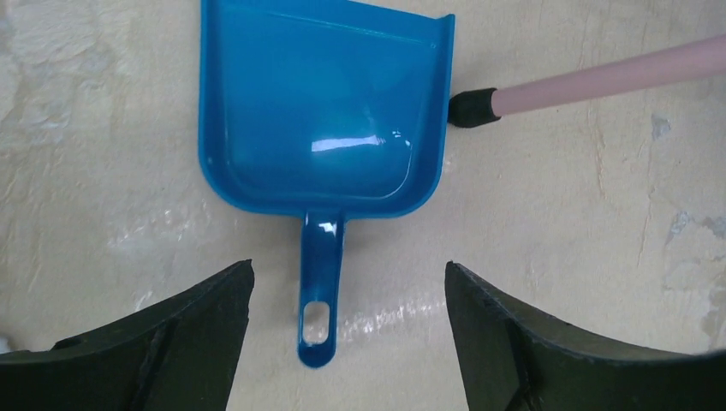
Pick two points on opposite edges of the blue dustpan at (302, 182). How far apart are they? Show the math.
Actual span ≈ 10.6 cm
Edge pixels: (209, 181), (436, 185)
Span in the image = √((436 − 209)² + (185 − 181)²) = 227 px
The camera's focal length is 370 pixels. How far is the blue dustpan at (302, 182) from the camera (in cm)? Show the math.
Depth = focal length × actual span / span in the image = 370 × 10.6 / 227 = 17.3 cm
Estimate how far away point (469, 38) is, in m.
0.207
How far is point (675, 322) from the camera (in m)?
0.261
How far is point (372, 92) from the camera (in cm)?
19.2
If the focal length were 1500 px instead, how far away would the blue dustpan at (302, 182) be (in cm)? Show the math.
Depth = focal length × actual span / span in the image = 1500 × 10.6 / 227 = 70.0 cm
